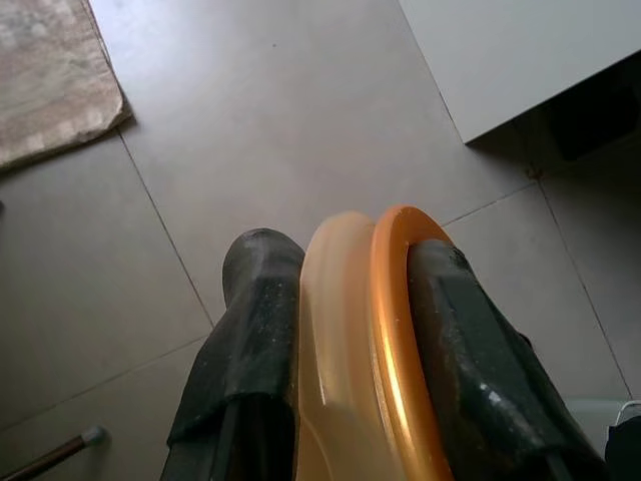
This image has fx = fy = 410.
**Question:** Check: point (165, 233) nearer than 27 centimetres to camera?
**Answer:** Nope

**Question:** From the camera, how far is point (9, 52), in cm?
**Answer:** Roughly 62.5 centimetres

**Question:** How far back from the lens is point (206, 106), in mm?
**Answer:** Roughly 646 millimetres

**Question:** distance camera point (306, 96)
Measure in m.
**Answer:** Roughly 0.647 metres

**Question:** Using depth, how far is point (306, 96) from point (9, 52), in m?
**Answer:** Roughly 0.464 metres

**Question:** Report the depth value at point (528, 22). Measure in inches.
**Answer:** Roughly 15.3 inches

